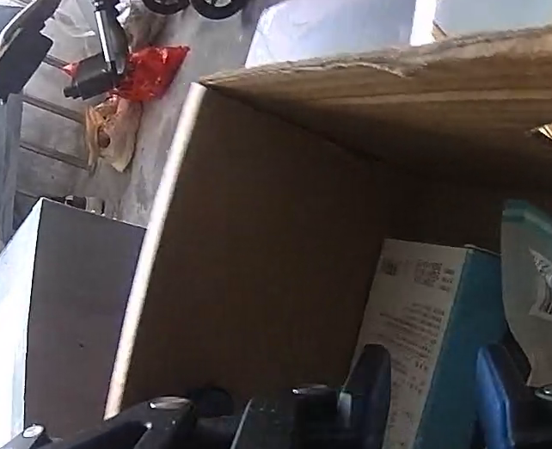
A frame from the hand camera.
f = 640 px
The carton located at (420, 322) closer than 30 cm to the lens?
Yes.
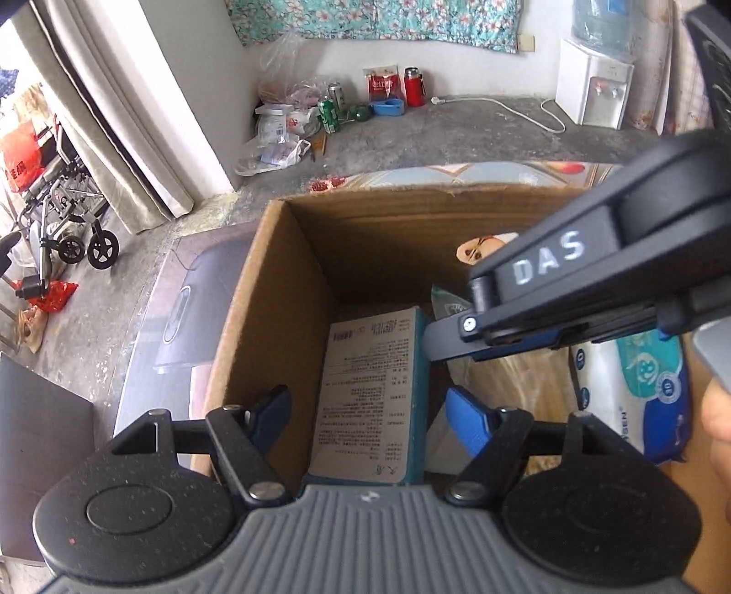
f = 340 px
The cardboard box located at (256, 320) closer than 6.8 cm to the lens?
No.
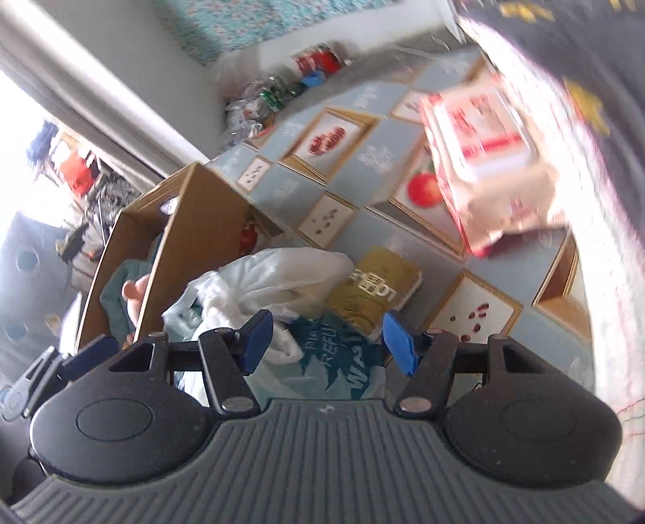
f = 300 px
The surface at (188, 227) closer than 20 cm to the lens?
No.
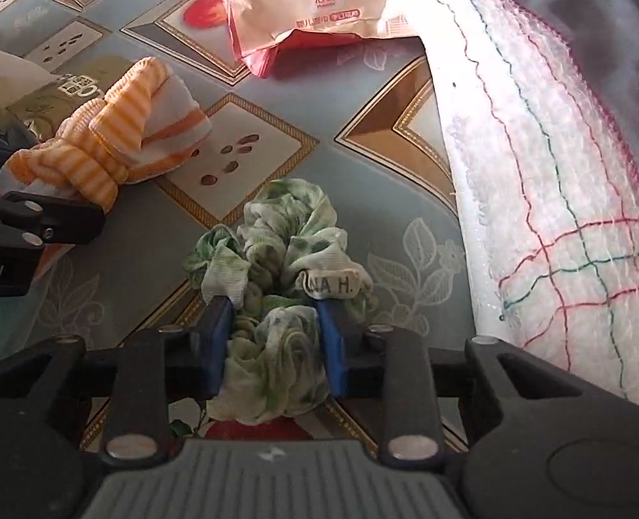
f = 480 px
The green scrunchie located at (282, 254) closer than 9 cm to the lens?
No.
